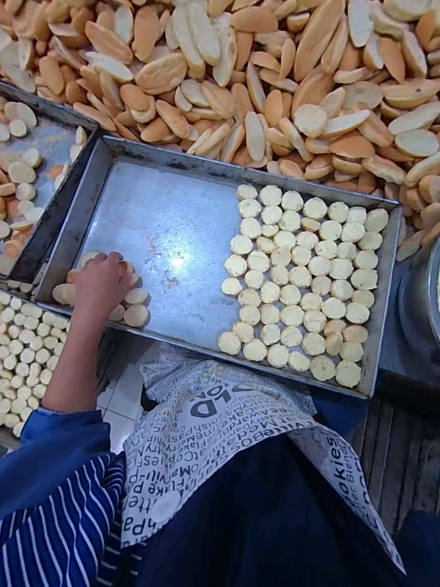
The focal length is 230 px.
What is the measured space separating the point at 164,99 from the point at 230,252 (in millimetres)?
325

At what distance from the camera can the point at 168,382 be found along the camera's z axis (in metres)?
0.437

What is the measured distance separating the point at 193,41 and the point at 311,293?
0.491 meters

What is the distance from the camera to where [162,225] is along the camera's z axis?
0.497 meters

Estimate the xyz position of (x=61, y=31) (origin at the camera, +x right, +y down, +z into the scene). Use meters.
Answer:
(-0.287, -0.475, 0.419)

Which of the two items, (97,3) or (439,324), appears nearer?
(439,324)

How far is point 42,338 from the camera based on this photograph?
27.77 inches

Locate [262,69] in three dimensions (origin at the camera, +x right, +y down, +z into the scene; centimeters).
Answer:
(8.0, -42.2, 43.4)

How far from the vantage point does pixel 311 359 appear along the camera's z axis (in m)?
0.433

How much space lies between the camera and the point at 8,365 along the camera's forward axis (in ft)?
2.276

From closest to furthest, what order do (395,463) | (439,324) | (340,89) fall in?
(439,324) → (340,89) → (395,463)

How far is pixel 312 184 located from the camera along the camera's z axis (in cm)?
44.6

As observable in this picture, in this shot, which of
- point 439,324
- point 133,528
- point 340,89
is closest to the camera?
point 133,528

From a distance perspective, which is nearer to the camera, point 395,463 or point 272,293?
point 272,293

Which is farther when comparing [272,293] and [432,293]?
[272,293]

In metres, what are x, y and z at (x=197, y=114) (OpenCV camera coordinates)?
(-0.044, -0.355, 0.458)

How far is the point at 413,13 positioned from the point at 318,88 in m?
0.164

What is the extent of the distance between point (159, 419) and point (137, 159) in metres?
0.520

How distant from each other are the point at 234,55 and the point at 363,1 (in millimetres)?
212

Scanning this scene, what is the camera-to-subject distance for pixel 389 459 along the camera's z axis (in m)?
0.630

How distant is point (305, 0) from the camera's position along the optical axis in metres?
0.402

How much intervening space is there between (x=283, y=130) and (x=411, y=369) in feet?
1.617

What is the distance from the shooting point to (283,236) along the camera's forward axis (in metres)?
0.464
